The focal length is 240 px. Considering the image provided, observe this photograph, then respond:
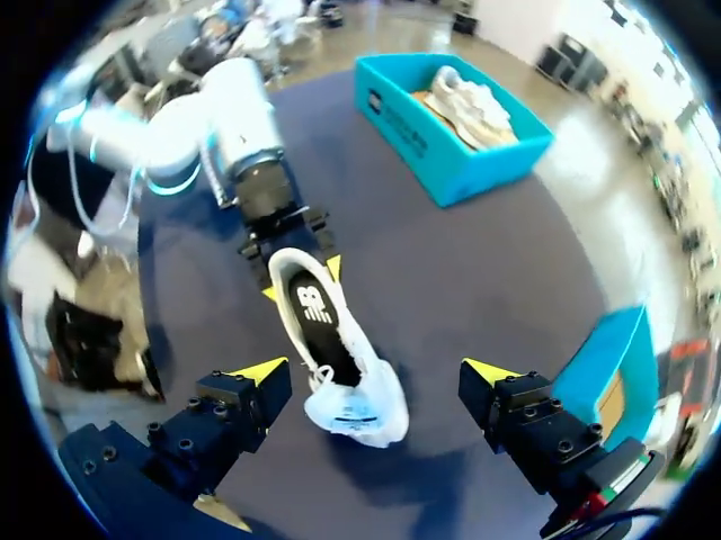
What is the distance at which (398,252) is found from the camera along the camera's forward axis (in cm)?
38.3

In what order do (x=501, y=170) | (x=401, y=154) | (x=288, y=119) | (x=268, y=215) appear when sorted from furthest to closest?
(x=288, y=119) > (x=401, y=154) > (x=501, y=170) > (x=268, y=215)

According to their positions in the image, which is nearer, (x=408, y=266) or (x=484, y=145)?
(x=408, y=266)

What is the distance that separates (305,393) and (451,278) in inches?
11.52

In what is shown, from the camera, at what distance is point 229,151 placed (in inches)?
8.80

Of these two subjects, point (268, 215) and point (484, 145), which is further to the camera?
point (484, 145)

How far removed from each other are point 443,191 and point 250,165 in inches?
11.95

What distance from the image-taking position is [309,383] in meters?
0.318

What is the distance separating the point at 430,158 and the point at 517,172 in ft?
0.770

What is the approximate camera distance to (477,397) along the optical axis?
3.56 inches

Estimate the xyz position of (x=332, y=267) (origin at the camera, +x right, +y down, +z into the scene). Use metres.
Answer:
(-0.060, -0.013, 0.325)

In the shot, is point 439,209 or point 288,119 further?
point 288,119

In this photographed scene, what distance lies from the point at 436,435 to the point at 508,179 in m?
0.524

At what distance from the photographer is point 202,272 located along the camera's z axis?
34.9cm

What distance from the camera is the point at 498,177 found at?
395mm

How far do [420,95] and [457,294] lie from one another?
0.555 m

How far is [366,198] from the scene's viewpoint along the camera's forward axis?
16.04 inches

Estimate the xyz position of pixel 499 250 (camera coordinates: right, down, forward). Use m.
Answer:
(0.230, -0.049, 0.400)

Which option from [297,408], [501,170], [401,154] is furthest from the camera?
[401,154]

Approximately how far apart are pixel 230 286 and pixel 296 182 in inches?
8.89

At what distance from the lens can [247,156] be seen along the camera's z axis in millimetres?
232

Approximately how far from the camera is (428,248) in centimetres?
38.9

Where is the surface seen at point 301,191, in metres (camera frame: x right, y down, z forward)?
(-0.139, -0.157, 0.404)
